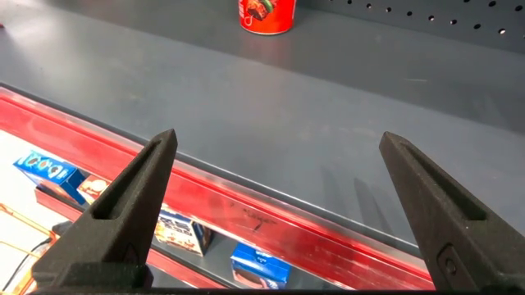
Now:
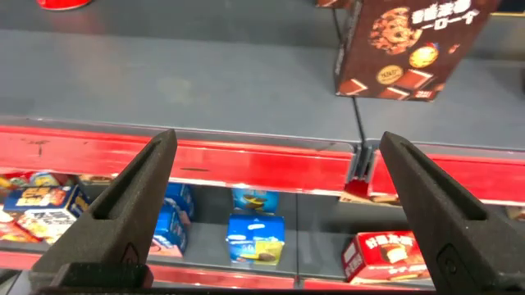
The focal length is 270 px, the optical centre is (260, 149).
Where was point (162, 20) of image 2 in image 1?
[373, 66]
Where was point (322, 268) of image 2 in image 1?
out of view
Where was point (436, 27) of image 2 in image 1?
out of view
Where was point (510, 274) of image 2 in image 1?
on the gripper
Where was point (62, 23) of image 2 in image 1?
[261, 50]
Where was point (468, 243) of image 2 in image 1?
on the gripper
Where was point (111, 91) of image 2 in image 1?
[335, 163]
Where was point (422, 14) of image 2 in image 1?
out of view
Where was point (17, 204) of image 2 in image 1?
hidden
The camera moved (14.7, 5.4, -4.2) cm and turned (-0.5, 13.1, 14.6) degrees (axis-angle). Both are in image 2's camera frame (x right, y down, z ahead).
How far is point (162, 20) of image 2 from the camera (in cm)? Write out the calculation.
Match in image 1: (373, 66)
Lens distortion: small
Corrected for the turn = (373, 66) rotated by (0.5, -13.1, -14.6) degrees = (284, 51)
Disparity in x = 284 - 162 = 122 px
Pixels from centre = 284 - 260 = 24 px
Depth = (focal length * move right - pixels from centre * move ahead) / disparity = (270 * 14.7 - 24 * (-4.2)) / 122 = (3969 - (-100.8)) / 122 = 4069.8 / 122 = 33.4 cm
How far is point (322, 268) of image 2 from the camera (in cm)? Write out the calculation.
Match in image 1: out of view, so can't triangulate
Depth ~ 53.1 cm
